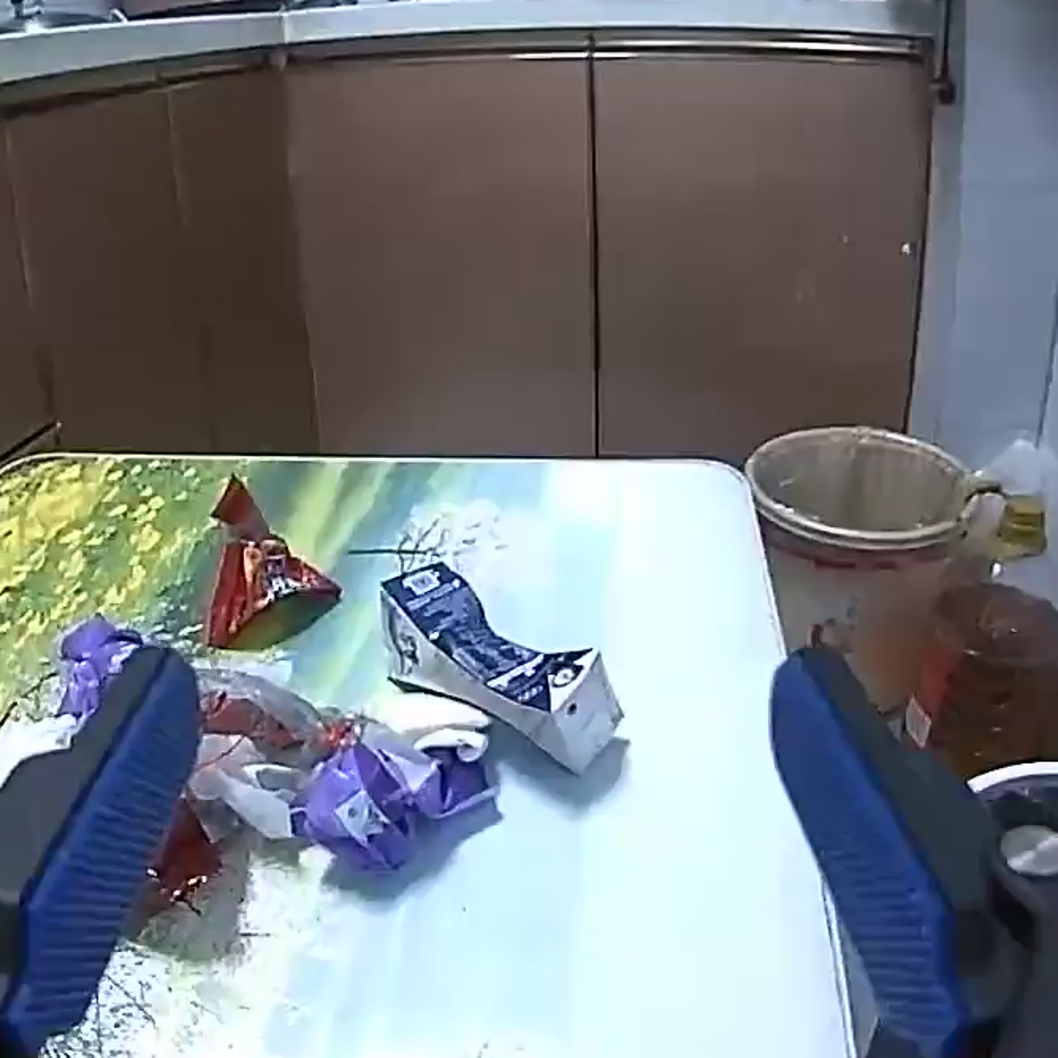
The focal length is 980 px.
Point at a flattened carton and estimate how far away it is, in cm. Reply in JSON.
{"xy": [502, 670], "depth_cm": 41.9}
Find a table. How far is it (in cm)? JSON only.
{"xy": [627, 916], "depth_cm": 33.3}
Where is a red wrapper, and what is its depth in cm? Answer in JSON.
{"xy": [258, 574], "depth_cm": 50.9}
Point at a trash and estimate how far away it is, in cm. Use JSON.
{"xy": [328, 724], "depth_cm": 38.9}
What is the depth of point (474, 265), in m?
1.384
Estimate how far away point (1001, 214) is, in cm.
100.9
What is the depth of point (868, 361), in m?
1.293
